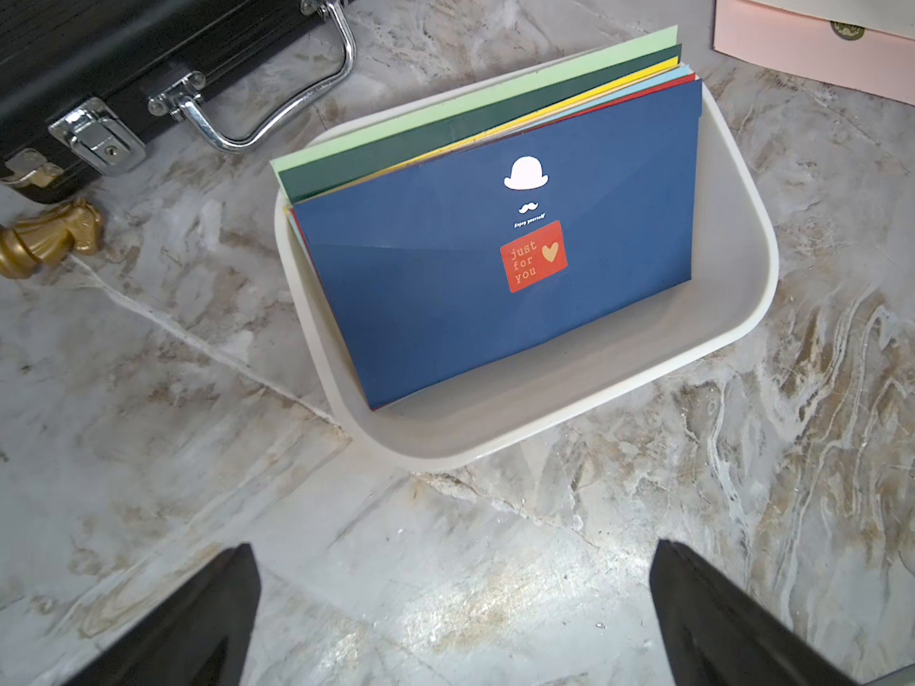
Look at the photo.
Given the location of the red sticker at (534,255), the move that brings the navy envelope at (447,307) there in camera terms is 5 cm right, 3 cm up and 1 cm forward.
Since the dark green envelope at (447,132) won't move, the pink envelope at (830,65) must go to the left in the image to meet it.
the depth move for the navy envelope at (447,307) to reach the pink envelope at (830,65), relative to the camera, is farther
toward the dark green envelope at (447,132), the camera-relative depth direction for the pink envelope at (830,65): closer
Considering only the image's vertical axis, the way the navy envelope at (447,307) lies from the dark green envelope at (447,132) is down.
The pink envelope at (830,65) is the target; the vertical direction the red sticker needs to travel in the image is up.
